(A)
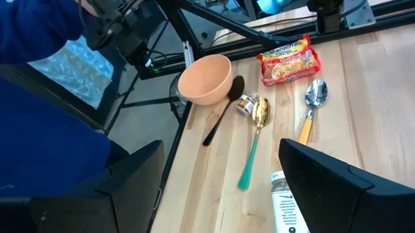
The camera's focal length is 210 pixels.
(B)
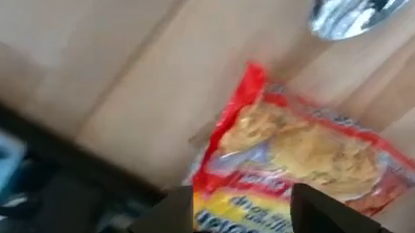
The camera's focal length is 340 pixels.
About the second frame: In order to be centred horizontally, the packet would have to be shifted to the left.
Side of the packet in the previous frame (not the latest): right.
